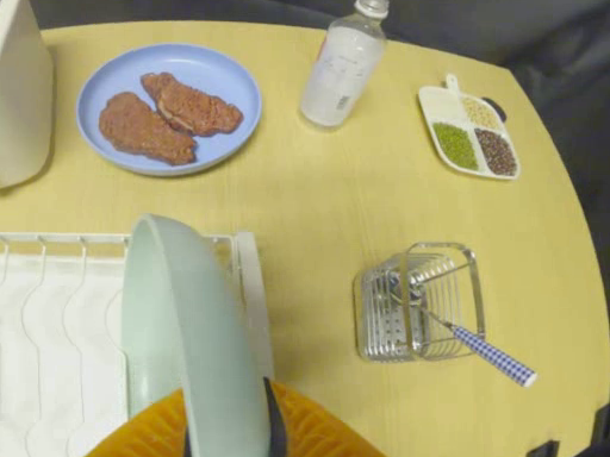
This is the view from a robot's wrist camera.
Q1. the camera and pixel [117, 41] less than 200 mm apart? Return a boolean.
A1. false

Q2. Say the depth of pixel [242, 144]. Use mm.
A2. ~388 mm

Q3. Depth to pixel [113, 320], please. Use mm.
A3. ~296 mm

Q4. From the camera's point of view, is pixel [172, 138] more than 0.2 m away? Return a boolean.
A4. true

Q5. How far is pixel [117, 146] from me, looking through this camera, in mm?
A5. ~362 mm

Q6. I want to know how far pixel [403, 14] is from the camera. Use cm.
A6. ~61.8 cm

